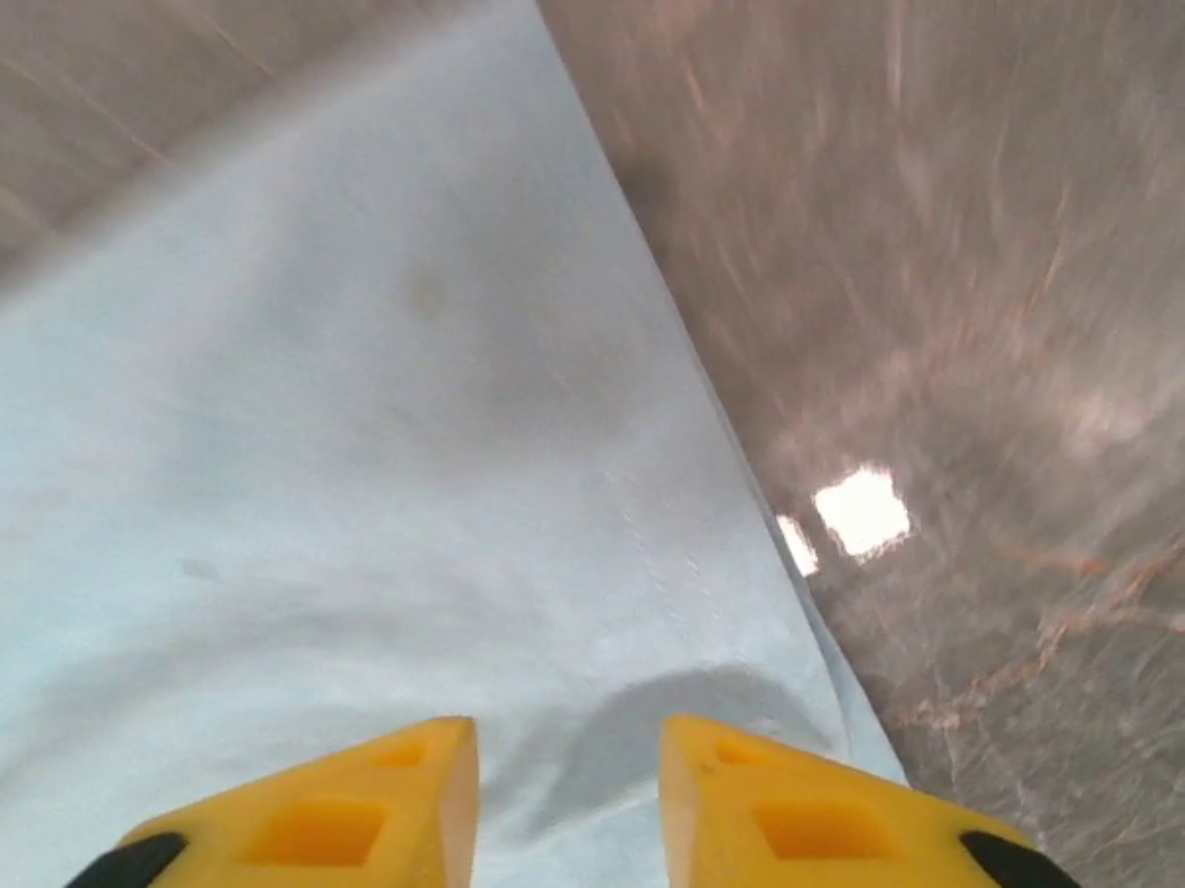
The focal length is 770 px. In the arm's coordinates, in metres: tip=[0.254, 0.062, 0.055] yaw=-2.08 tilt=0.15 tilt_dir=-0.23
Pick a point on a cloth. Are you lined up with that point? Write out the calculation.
Cloth: pixel (345, 450)
Going straight down, the gripper lands at: (580, 573)
Offset right in the picture ≈ -0.042 m
Offset up in the picture ≈ 0.024 m
Picture right, in the arm's axes = (cos(yaw), sin(yaw)) = (cos(-2.08), sin(-2.08)) = (-0.487, -0.873)
Picture up, in the arm's axes = (-sin(yaw), cos(yaw)) = (0.873, -0.487)
Move = offset right × picture right + offset up × picture up = -0.042 × (-0.487, -0.873) + 0.024 × (0.873, -0.487) = (0.041, 0.025) m
Goal = tip + move = (0.254, 0.062) + (0.041, 0.025) = (0.295, 0.087) m
Length of the move = √(0.041² + 0.025²) = 0.048 m
Lined up (within 0.02 m)? 0.048 ≥ 0.02, so no
